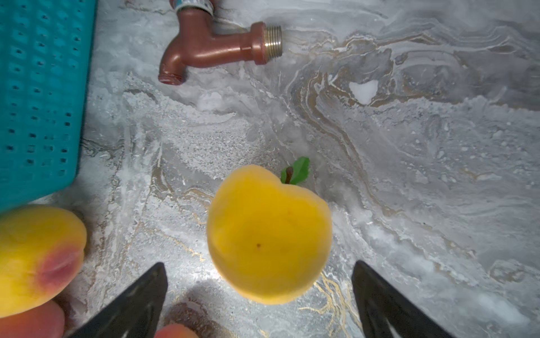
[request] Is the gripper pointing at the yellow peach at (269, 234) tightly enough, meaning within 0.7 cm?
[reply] no
